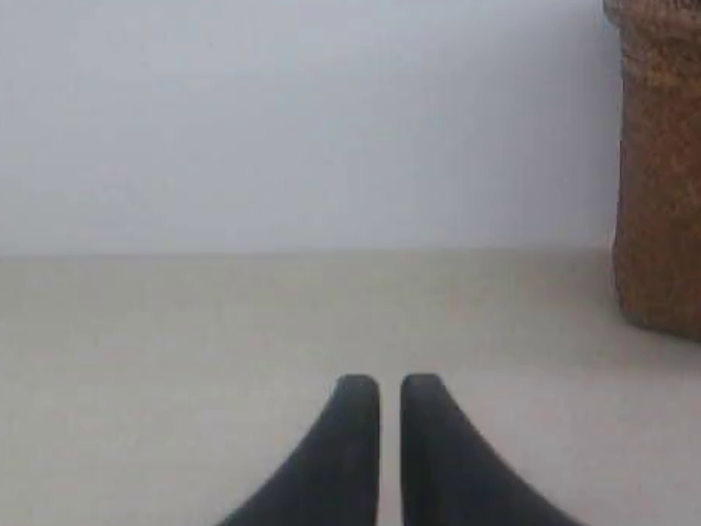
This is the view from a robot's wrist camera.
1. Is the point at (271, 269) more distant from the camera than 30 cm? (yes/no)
Yes
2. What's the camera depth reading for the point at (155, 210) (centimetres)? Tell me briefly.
Approximately 69 cm.
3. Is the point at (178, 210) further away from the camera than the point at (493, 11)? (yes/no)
Yes
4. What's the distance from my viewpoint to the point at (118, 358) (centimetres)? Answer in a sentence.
It's roughly 55 cm from the lens.
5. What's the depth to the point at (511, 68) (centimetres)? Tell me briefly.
Approximately 62 cm.
